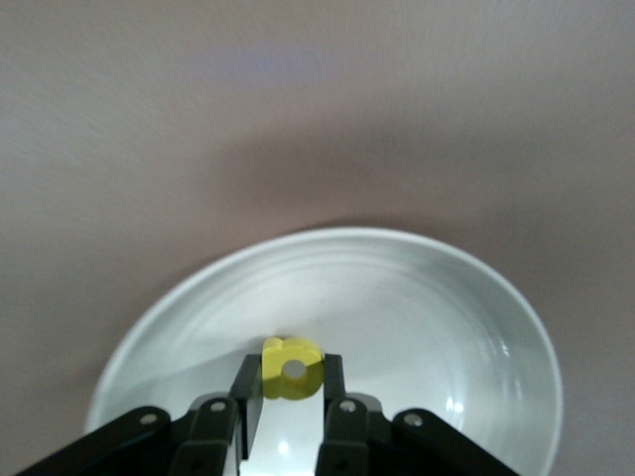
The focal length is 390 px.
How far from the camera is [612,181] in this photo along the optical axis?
176mm

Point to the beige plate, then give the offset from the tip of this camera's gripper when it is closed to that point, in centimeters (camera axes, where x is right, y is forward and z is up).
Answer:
(467, 297), offset (7.5, 0.2, 3.5)

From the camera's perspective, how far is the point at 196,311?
15.0 centimetres

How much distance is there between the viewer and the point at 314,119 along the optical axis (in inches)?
5.99

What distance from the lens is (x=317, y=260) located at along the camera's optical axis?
0.502 ft

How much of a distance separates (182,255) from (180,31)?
85mm

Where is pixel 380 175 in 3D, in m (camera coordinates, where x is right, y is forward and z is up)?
(0.025, 0.161, 0.027)

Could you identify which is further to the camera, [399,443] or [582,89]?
[582,89]

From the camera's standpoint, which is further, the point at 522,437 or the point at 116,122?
the point at 522,437

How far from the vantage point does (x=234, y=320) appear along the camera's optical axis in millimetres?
161

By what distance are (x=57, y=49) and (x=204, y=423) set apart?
0.138 meters

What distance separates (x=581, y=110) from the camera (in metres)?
0.166

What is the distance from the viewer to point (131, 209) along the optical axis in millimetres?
151

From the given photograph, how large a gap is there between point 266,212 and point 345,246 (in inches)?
1.41

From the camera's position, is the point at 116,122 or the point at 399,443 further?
the point at 116,122

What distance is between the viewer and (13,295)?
0.153 metres

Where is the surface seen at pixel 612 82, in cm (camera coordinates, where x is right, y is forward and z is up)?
(12.6, 16.4, 6.8)

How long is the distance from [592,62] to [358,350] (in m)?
0.160
